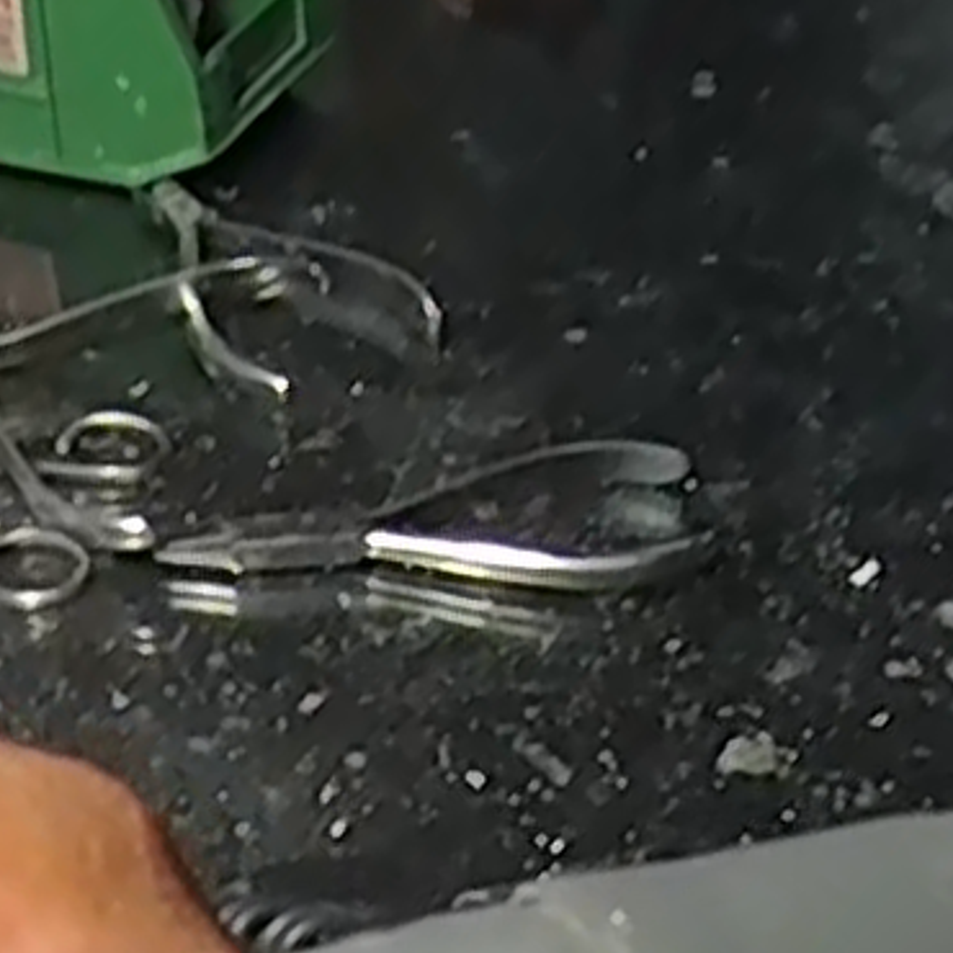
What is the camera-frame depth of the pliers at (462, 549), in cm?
41.1
